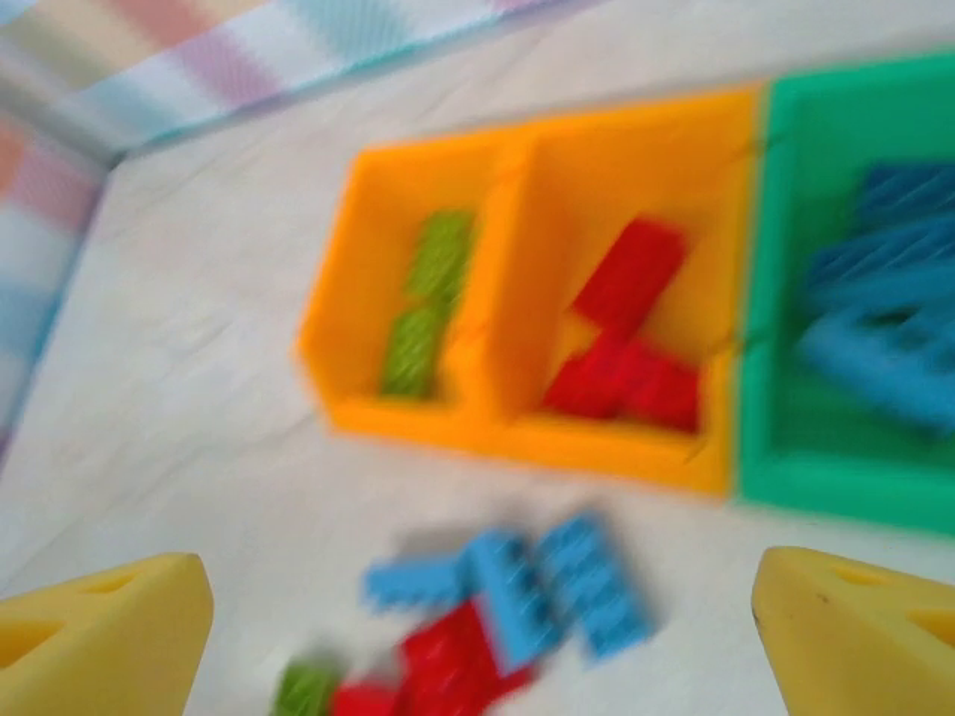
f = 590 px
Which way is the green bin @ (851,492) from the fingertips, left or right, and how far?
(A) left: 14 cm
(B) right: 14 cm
B

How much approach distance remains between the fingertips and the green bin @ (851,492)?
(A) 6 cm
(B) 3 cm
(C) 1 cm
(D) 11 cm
D

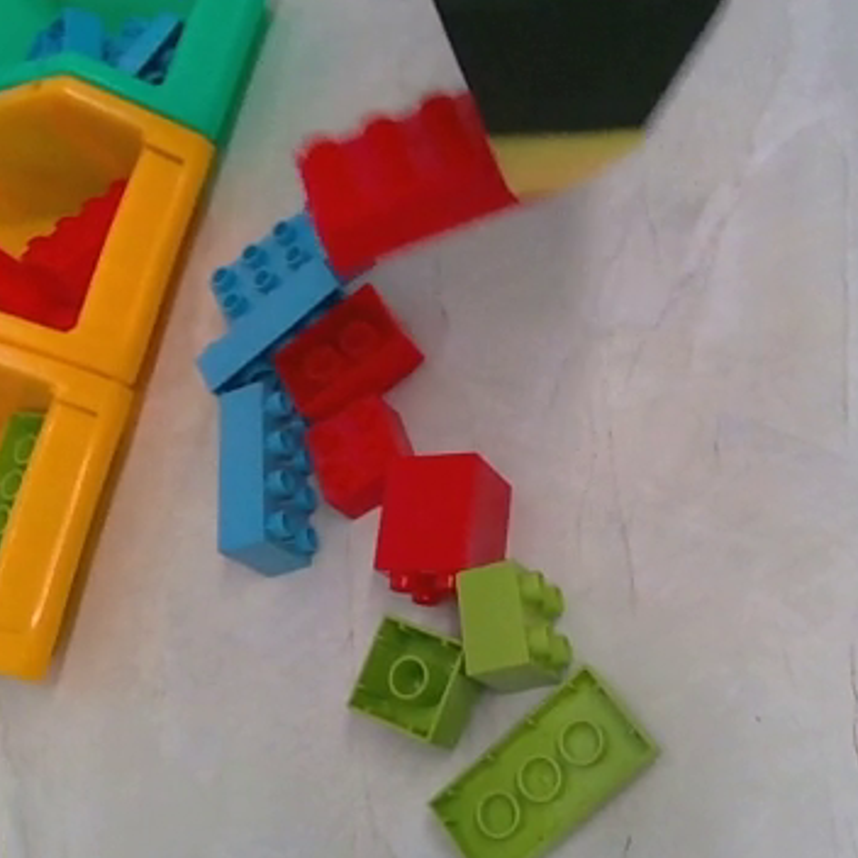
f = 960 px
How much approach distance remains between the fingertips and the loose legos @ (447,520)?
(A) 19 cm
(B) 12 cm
A

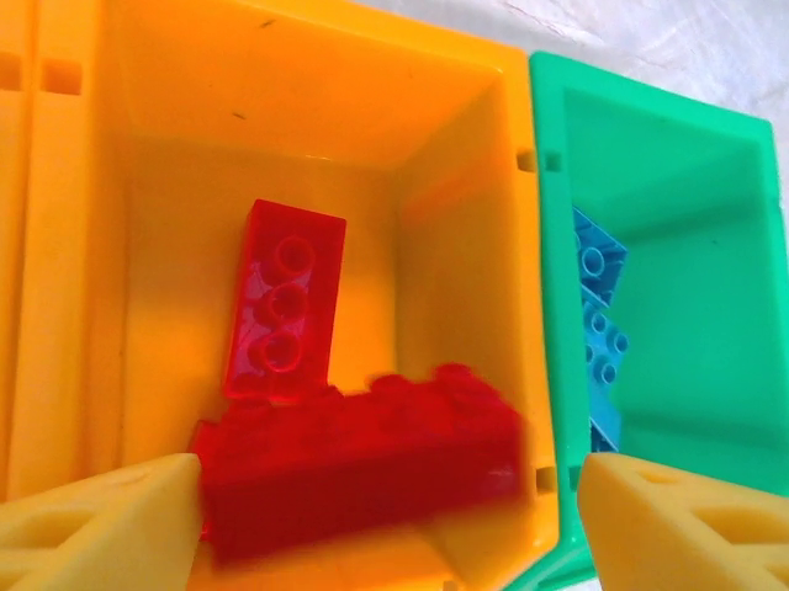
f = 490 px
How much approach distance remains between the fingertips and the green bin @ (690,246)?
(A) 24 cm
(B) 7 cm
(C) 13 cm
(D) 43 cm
C

